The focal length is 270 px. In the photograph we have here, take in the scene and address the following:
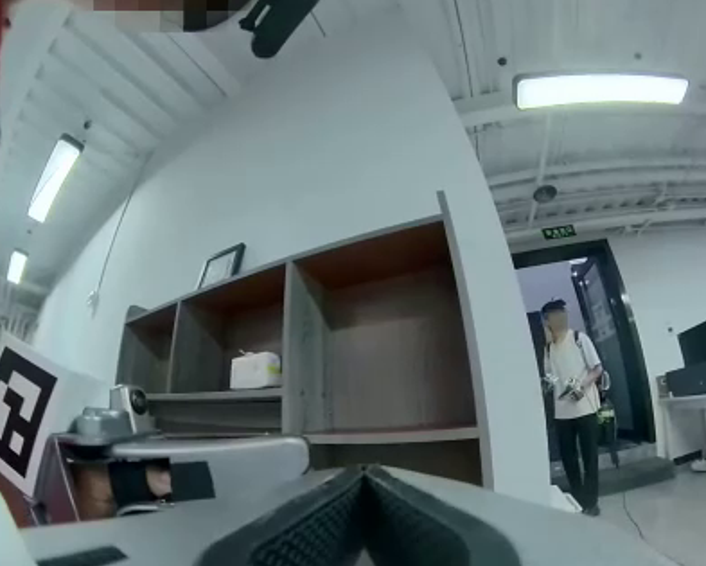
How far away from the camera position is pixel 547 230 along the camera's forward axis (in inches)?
90.79

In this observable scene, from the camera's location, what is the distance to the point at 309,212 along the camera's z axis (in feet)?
2.237

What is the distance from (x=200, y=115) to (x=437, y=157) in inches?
72.90

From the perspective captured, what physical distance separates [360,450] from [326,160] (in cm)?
72.0

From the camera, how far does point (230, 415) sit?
518 mm

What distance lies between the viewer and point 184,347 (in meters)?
0.523

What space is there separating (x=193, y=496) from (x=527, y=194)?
2.763 m

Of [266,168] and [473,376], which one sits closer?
[473,376]

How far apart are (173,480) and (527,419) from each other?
42.2cm

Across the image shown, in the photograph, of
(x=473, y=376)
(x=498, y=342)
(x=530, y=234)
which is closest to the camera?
(x=473, y=376)

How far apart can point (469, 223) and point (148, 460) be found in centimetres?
54.3

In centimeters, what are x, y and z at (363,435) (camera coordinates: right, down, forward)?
(1.2, 18.0, 28.6)

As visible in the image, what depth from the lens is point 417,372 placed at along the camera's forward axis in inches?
16.35

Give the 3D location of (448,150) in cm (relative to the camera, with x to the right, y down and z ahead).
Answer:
(21.3, -31.2, 59.0)

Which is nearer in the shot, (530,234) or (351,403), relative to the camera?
(351,403)

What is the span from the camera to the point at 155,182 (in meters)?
1.478

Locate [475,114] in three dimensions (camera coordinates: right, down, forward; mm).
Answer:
(767, -1127, 1579)

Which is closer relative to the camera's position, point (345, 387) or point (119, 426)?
point (119, 426)

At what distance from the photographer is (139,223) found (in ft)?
4.331

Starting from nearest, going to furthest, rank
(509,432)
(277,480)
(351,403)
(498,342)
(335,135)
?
(277,480) → (509,432) → (498,342) → (351,403) → (335,135)

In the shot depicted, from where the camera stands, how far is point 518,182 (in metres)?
2.154

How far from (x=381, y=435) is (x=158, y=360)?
2.523 feet

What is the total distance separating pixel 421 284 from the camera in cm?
47.6
